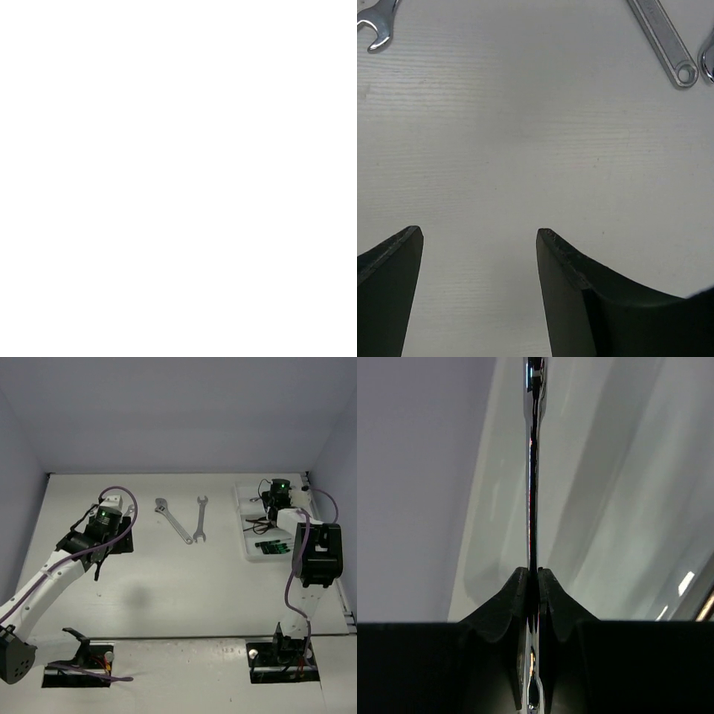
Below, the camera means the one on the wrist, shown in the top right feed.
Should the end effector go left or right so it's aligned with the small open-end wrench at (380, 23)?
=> Left.
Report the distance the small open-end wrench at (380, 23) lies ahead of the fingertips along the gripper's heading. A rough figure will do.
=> 0.22 metres.
